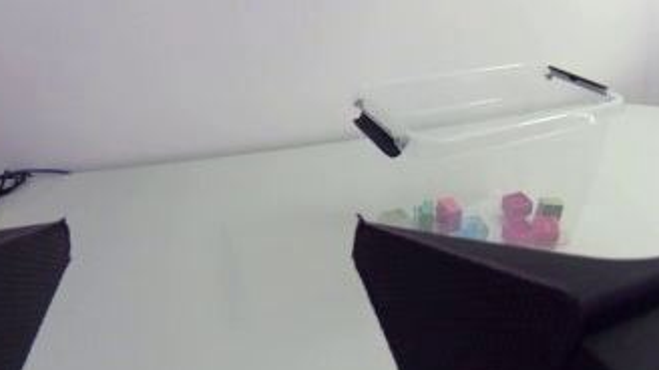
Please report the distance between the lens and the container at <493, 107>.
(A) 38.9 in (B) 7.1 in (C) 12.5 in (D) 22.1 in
D
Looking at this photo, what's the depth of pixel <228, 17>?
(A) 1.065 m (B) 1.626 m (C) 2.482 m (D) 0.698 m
D
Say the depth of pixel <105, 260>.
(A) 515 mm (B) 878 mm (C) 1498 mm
A
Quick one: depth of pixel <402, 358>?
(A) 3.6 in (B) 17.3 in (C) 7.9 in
A
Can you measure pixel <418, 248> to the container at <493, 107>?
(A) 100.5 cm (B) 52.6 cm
B
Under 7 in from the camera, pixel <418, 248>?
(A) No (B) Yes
B
